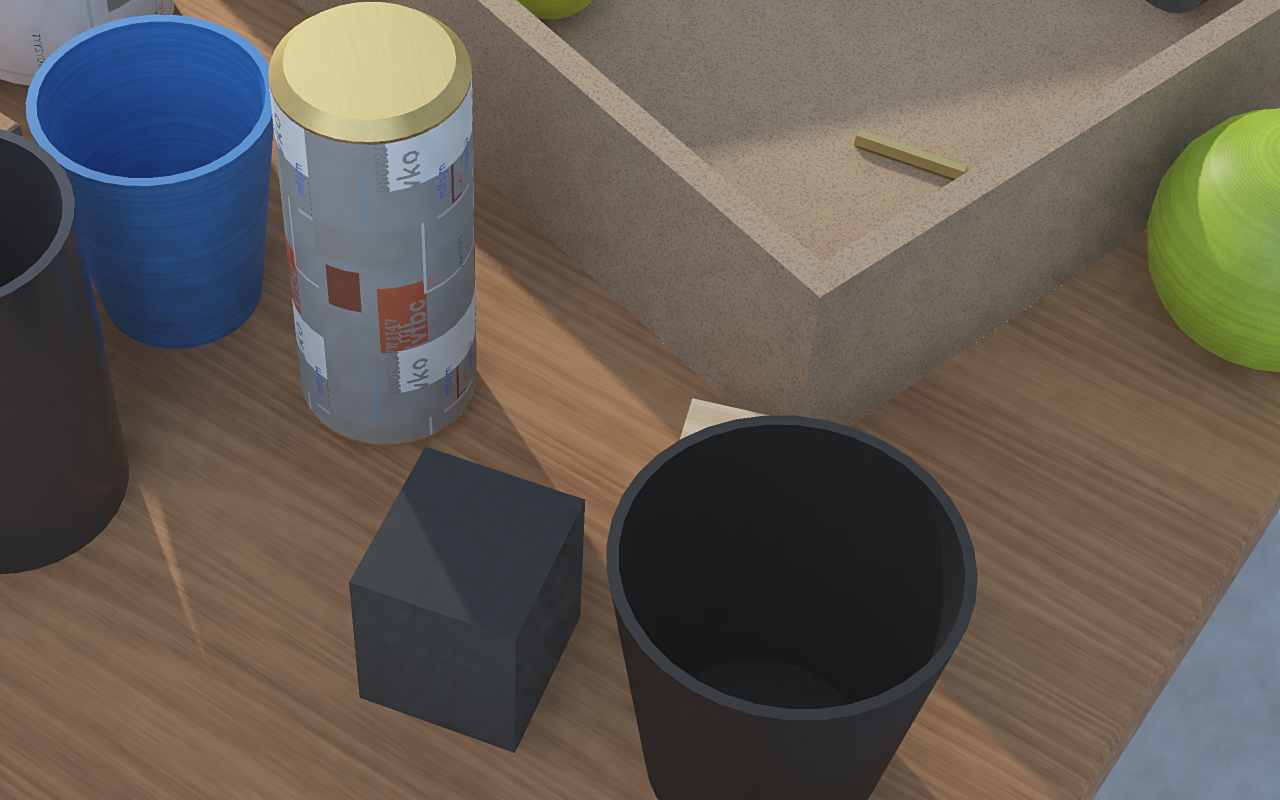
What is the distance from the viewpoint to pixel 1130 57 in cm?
81.6

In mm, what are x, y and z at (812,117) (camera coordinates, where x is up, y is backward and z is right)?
(96, -790, 58)

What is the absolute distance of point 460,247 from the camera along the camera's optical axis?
64.5cm

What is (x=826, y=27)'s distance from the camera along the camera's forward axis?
0.82 meters

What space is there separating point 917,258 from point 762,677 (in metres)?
0.13

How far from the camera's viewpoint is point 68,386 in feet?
2.04

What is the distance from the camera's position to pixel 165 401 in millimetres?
704

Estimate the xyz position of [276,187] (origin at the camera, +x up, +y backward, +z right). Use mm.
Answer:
(70, -762, -119)

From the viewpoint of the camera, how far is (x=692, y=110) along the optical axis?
2.590 feet

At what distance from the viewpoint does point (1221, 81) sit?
0.73 m

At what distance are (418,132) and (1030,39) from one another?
301mm

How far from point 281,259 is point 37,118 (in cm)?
10.5

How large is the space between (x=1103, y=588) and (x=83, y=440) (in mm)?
293

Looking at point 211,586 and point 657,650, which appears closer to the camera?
point 657,650

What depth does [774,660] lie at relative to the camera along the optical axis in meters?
0.65

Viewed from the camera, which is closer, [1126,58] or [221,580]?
[221,580]

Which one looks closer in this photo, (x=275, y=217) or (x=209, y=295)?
(x=209, y=295)
